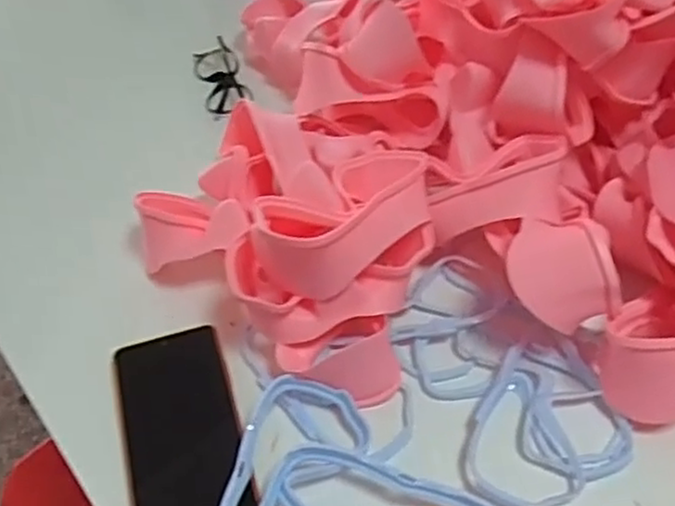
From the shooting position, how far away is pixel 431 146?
624mm

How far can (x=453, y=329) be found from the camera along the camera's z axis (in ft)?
1.752

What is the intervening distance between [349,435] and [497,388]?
0.104 meters

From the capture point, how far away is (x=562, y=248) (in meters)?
0.471

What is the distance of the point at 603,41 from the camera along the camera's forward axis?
525 millimetres

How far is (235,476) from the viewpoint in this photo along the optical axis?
0.435 meters

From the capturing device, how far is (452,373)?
0.517 meters

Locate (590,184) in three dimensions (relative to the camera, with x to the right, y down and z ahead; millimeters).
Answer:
(214, -58, 630)

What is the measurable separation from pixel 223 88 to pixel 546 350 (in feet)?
1.439

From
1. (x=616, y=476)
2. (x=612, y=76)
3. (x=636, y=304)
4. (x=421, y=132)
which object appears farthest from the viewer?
(x=421, y=132)

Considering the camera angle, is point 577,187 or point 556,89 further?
point 577,187

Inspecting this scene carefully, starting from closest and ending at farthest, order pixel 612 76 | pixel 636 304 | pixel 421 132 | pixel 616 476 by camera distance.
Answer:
pixel 616 476 → pixel 636 304 → pixel 612 76 → pixel 421 132

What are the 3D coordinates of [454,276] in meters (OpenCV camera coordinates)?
(0.093, 0.019, 0.584)

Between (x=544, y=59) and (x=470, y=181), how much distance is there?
0.110 meters

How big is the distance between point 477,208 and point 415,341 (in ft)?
0.356

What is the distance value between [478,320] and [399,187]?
11.8 centimetres

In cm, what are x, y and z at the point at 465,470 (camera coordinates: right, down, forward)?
(8.0, 13.6, 46.3)

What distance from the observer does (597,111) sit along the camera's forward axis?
0.618 meters

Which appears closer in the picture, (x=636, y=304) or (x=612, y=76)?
(x=636, y=304)

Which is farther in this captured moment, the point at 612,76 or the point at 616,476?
the point at 612,76

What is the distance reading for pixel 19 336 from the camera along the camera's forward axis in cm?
57.0

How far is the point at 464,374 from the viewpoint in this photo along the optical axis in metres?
0.517

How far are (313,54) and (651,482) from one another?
0.414m
